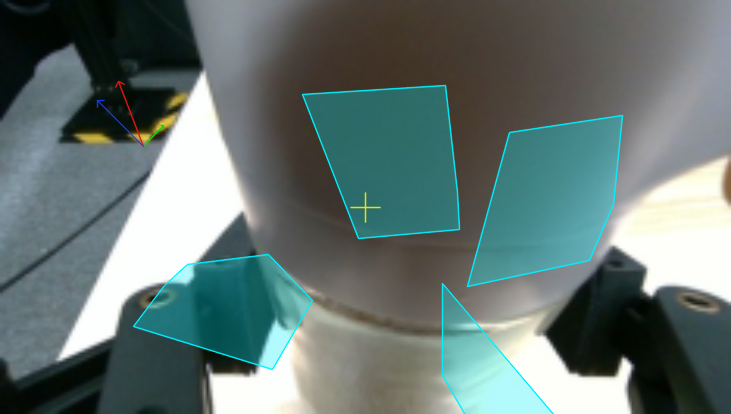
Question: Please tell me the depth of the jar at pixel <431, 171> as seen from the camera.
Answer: approximately 4.2 cm

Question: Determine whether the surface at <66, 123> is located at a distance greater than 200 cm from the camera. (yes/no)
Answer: no

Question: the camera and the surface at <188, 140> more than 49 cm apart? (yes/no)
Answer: no

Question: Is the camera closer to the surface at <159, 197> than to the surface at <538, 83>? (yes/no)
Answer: no

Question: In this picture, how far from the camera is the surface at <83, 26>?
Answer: approximately 109.2 cm

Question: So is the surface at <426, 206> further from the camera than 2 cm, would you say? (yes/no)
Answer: yes

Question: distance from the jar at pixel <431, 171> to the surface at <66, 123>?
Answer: approximately 164.0 cm

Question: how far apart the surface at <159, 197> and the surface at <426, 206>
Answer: approximately 23.6 cm

